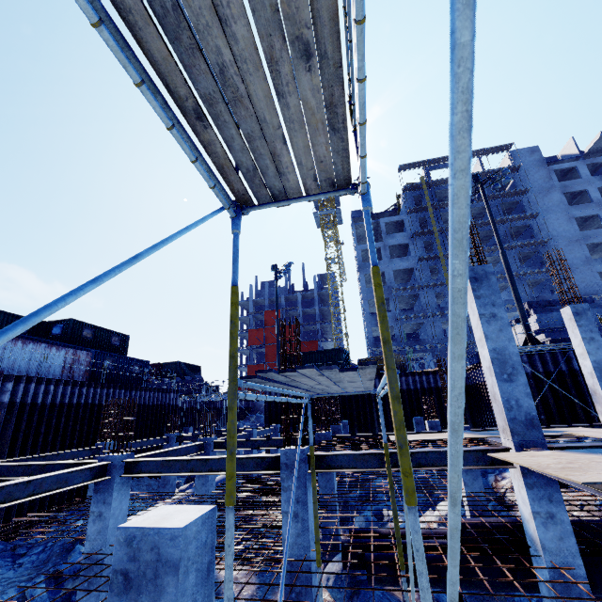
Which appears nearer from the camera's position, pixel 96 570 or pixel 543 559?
pixel 543 559

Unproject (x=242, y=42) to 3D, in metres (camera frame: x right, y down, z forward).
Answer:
(-0.39, -1.73, 2.02)

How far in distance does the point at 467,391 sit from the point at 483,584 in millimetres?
17009

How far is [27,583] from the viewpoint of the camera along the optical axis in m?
10.2

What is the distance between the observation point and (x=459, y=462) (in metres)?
1.07

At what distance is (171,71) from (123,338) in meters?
30.2

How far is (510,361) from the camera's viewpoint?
672 cm

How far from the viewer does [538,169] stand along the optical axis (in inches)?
1702

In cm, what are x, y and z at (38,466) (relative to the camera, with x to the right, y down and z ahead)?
(-750, 471, 859)

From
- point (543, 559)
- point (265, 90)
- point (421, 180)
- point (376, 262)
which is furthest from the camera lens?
point (421, 180)

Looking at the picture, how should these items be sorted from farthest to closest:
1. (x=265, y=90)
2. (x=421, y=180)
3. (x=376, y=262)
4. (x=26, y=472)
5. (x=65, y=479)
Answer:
(x=421, y=180)
(x=26, y=472)
(x=65, y=479)
(x=376, y=262)
(x=265, y=90)

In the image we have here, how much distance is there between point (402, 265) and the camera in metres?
42.8

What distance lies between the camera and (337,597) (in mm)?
8492

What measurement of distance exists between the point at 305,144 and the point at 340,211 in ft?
198

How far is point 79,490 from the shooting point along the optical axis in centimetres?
1677

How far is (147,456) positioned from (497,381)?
32.5ft

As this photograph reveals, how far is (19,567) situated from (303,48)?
18561mm

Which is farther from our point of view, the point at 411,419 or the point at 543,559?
the point at 411,419

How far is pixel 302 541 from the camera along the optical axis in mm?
6441

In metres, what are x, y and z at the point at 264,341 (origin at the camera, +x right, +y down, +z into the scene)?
(-8.82, 9.97, 73.31)

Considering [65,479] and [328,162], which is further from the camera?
[65,479]

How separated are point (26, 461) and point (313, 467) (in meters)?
11.0

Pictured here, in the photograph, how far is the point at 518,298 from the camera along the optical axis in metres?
16.6
